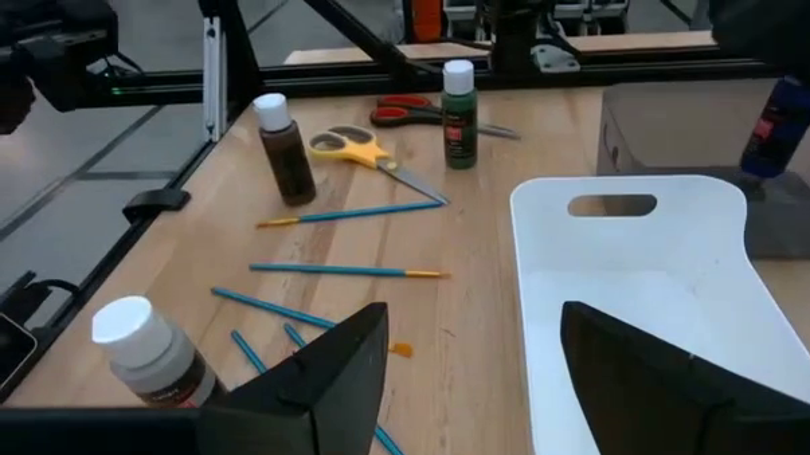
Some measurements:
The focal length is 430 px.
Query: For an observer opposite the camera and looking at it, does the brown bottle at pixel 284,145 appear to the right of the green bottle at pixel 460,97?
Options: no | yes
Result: yes
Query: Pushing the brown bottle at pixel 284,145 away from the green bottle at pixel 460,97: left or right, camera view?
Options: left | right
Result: left
